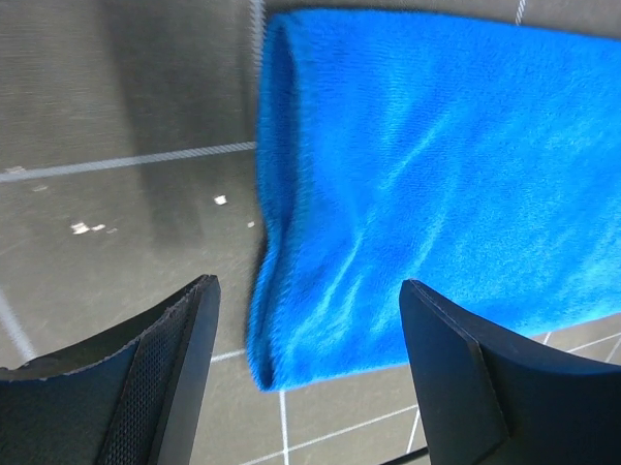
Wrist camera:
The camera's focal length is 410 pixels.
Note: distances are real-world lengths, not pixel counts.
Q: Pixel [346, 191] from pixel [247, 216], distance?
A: 4.1 centimeters
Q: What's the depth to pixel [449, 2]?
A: 14.6 centimeters
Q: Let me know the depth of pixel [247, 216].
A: 16.6 centimeters
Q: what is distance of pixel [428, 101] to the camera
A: 15.1 centimeters
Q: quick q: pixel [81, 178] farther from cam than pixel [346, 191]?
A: no
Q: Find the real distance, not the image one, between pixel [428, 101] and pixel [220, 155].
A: 8.0 centimeters
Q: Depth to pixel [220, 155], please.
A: 14.9 centimeters
